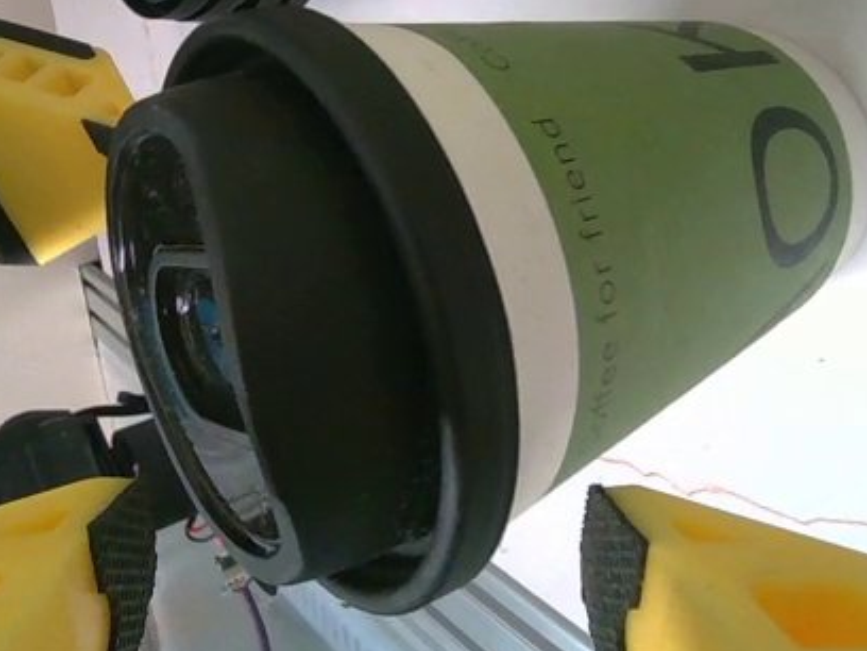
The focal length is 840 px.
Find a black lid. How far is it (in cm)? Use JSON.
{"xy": [311, 301], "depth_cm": 8.9}
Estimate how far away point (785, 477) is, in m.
0.191
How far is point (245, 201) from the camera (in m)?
0.091
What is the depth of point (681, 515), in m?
0.081
